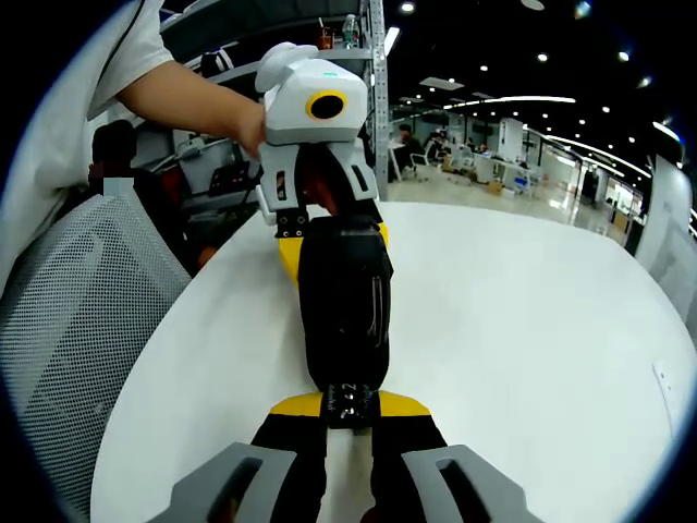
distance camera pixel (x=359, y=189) 19.3 centimeters
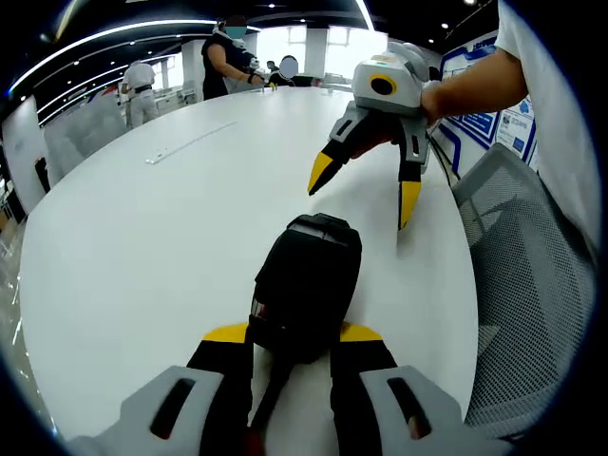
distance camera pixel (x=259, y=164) 31.3 centimeters
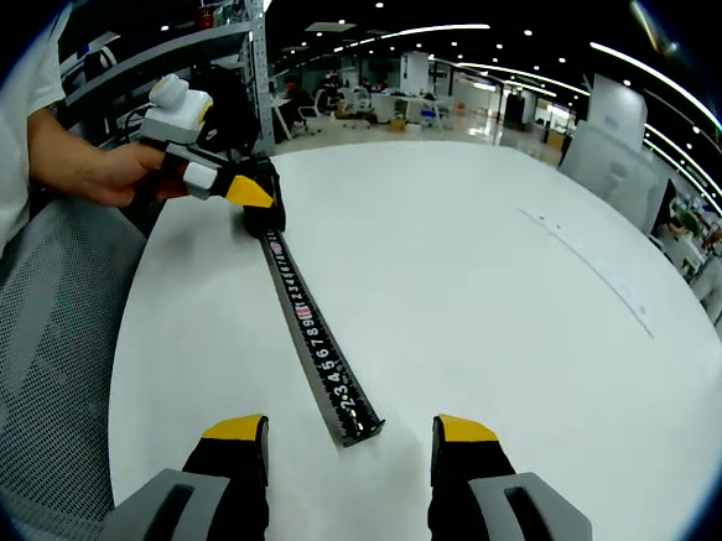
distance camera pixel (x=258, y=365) 16.2 centimeters
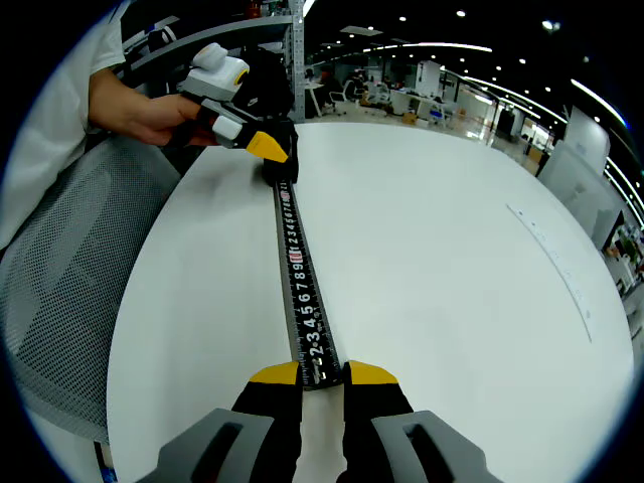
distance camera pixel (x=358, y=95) 388.2 centimeters
